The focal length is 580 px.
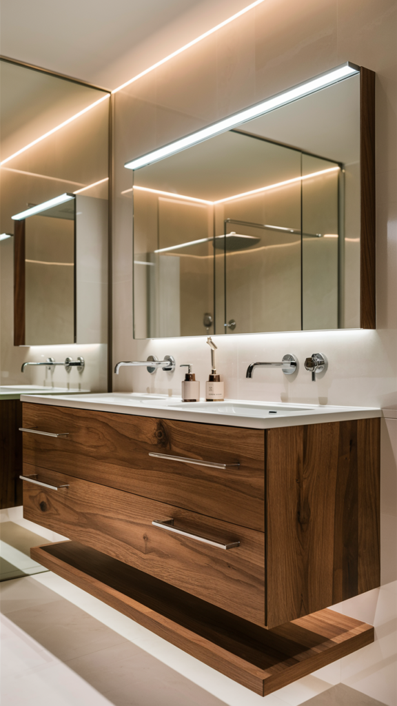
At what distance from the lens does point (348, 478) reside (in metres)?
1.53

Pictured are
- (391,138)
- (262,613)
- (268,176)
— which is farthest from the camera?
(268,176)

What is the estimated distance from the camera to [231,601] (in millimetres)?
1413

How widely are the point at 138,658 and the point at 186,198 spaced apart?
5.59 ft

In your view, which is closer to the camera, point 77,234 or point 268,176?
point 268,176

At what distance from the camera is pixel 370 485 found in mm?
1600

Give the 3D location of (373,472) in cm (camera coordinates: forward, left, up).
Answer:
(161, -48, -33)

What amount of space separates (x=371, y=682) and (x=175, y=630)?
1.92ft

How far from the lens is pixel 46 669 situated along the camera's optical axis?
192cm

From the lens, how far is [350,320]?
65.5 inches

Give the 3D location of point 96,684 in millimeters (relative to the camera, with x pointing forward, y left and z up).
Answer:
(1833, 322, -1043)

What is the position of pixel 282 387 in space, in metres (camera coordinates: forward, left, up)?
(1.93, -0.28, -0.11)

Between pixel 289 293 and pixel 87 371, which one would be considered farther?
pixel 87 371

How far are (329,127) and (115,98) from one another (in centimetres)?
154

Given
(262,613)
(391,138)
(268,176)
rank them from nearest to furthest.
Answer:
(262,613)
(391,138)
(268,176)

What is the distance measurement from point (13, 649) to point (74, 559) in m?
0.37

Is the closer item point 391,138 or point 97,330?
point 391,138

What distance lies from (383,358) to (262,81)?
3.60ft

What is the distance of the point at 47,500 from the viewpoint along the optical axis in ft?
7.33

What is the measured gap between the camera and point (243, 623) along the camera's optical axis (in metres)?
1.65

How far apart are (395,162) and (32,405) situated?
160cm

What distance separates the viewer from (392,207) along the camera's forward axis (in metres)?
1.61

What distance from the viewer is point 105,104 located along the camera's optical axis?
2.92m
